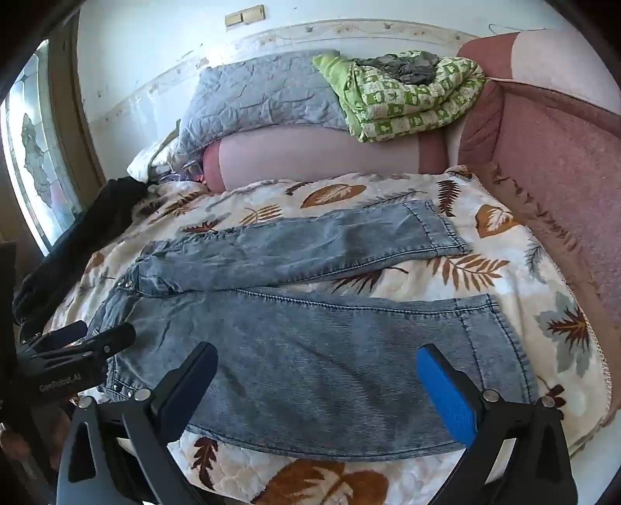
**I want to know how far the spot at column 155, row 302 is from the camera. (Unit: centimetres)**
31.0 cm from the camera.

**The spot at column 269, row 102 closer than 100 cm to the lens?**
Yes

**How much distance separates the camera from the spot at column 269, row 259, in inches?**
13.6 in from the camera.

